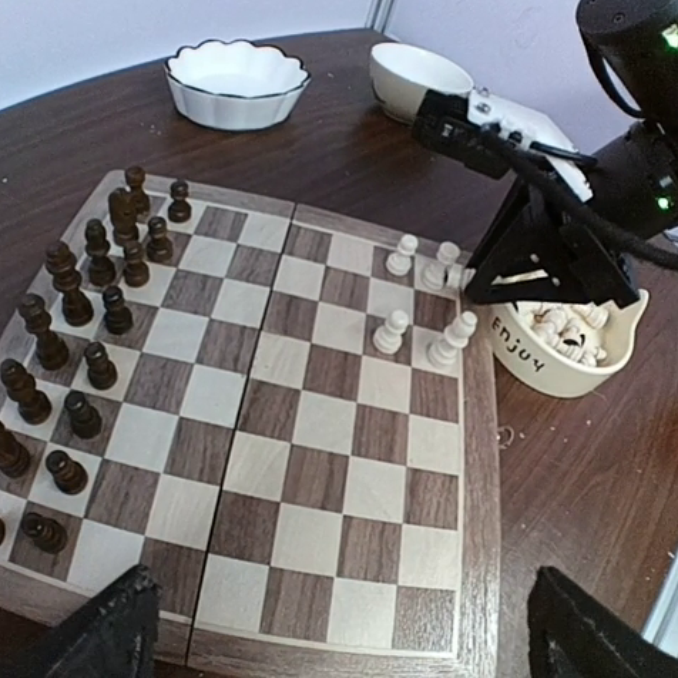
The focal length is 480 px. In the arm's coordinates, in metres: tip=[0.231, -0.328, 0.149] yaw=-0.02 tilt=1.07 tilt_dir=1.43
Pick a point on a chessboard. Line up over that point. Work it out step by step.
Chessboard: pixel (296, 477)
Going straight down, the gripper lands at: (285, 626)
Offset right in the picture ≈ 0.003 m
Offset up in the picture ≈ 0.070 m
Picture right, in the arm's axes = (cos(yaw), sin(yaw)) = (cos(-0.02), sin(-0.02)) = (1.000, -0.020)
Picture up, in the arm's axes = (-sin(yaw), cos(yaw)) = (0.020, 1.000)
Move = offset right · picture right + offset up · picture up = 0.003 · (1.000, -0.020) + 0.070 · (0.020, 1.000) = (0.004, 0.070) m
Target = tip + move = (0.231, -0.328) + (0.004, 0.070) = (0.235, -0.258) m
Distance to move = √(0.004² + 0.070²) = 0.070 m
Already lined up (within 0.02 m)? 0.070 ≥ 0.02, so no
